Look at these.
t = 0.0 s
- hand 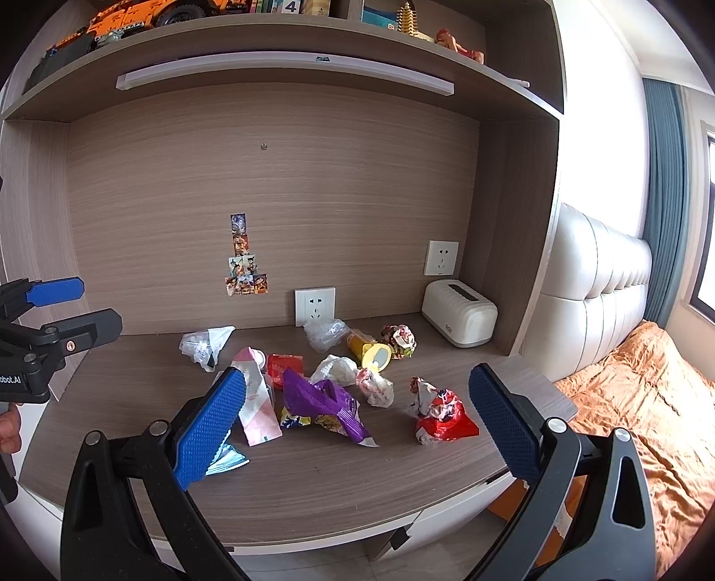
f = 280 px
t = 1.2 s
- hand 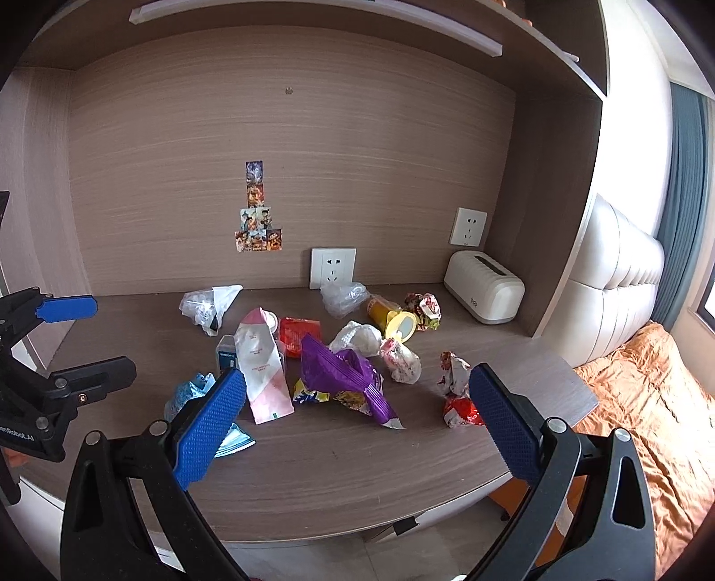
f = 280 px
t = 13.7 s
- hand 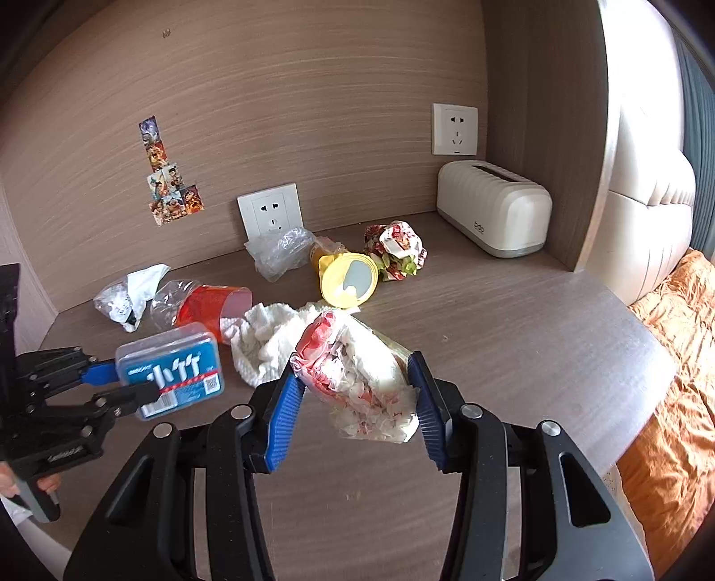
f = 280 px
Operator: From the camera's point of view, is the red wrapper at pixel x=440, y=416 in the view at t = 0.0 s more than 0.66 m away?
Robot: Nope.
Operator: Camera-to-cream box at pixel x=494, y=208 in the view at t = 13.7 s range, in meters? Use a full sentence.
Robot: Looking through the camera, the cream box at pixel x=494, y=208 in the view at t = 13.7 s is about 0.288 m away.
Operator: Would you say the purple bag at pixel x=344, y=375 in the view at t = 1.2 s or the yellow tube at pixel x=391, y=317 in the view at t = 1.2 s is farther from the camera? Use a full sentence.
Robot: Of the two, the purple bag at pixel x=344, y=375 in the view at t = 1.2 s and the yellow tube at pixel x=391, y=317 in the view at t = 1.2 s, the farther is the yellow tube.
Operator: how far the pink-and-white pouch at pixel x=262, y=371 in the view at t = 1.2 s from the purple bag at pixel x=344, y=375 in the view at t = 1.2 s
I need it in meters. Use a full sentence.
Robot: The actual distance between the pink-and-white pouch at pixel x=262, y=371 in the view at t = 1.2 s and the purple bag at pixel x=344, y=375 in the view at t = 1.2 s is close to 0.095 m.
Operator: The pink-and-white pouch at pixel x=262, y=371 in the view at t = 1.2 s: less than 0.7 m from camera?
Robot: Yep.
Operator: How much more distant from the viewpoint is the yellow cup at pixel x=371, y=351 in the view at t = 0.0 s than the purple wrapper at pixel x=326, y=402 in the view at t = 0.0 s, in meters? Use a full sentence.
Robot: From the camera, the yellow cup at pixel x=371, y=351 in the view at t = 0.0 s is more distant than the purple wrapper at pixel x=326, y=402 in the view at t = 0.0 s by 0.146 m.
